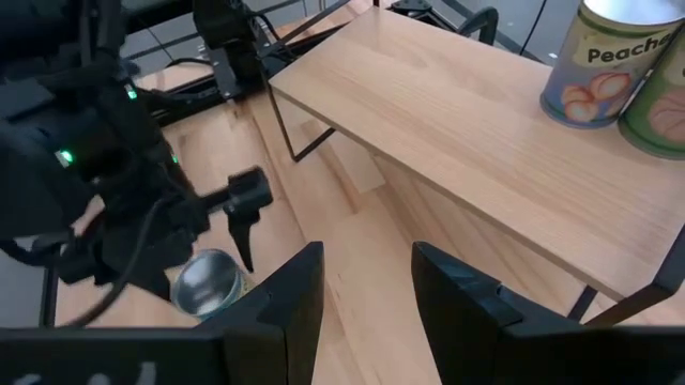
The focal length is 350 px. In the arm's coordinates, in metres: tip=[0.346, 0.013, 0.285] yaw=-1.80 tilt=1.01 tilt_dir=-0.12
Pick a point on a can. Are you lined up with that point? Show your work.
Can: at (622, 31)
Going straight down, the gripper lands at: (394, 356)
Error right in the picture ≈ 0.179 m
Error up in the picture ≈ 0.184 m
Picture right, in the arm's axes = (cos(yaw), sin(yaw)) = (cos(-1.80), sin(-1.80)) = (-0.227, -0.974)
Picture up, in the arm's axes = (-sin(yaw), cos(yaw)) = (0.974, -0.227)
Move = error right · picture right + error up · picture up = 0.179 · (-0.227, -0.974) + 0.184 · (0.974, -0.227) = (0.139, -0.216) m
New position = tip + move = (0.346, 0.013) + (0.139, -0.216) = (0.485, -0.203) m
Length of the move = √(0.139² + (-0.216)²) = 0.257 m
Lined up (within 0.02 m)? 0.257 ≥ 0.02, so no
